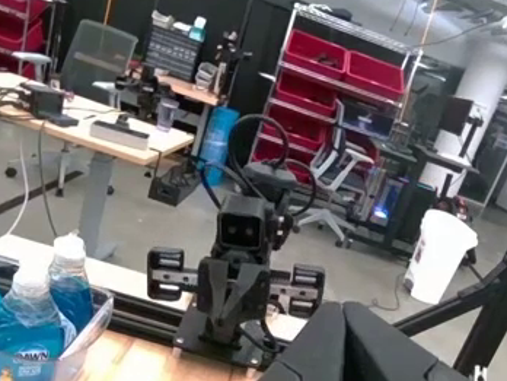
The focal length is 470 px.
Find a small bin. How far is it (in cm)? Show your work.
Location: (313, 53)
Opposite edges: (287, 44), (345, 66)
Apparent size = sqrt((345 - 287)^2 + (66 - 44)^2) = 62 px
True size ≈ 56.2 cm
Depth = focal length * true size / apparent size = 470 * 56.2 / 62 = 426.0 cm
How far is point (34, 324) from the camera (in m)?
0.443
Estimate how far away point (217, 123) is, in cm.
370.3
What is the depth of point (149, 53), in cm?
411.2
